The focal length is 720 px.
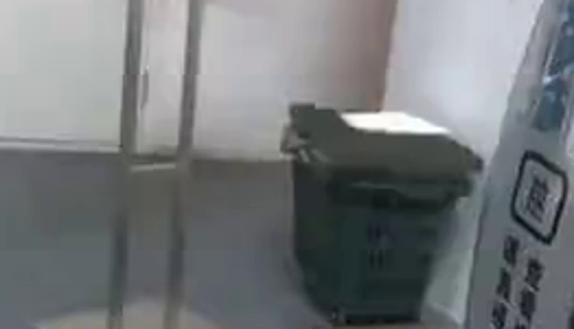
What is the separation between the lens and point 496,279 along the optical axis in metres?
0.206

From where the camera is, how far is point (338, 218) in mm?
1508

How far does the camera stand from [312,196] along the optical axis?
1.630 meters

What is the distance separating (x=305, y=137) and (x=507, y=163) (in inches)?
57.62

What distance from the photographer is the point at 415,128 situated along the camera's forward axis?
1731 mm

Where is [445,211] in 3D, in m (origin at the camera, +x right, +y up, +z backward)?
(0.349, -0.103, -1.527)

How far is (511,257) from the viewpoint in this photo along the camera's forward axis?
0.653 feet

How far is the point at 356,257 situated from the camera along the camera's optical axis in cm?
154.1

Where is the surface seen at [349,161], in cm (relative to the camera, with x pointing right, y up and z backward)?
(13.5, 0.6, -148.9)

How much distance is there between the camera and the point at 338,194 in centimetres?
149.1

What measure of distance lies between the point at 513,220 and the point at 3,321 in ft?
4.751

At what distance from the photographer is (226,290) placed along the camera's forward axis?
1737 millimetres

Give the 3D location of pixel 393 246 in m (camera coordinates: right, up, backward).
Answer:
(0.234, -0.178, -1.536)

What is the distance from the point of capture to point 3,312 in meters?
1.517
